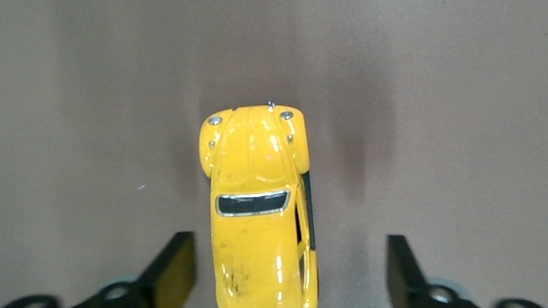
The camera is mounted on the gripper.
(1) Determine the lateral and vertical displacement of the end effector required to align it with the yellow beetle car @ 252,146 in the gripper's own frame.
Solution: Left by 1.6 centimeters; up by 4.6 centimeters.
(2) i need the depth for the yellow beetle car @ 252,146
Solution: 15.1 centimeters.
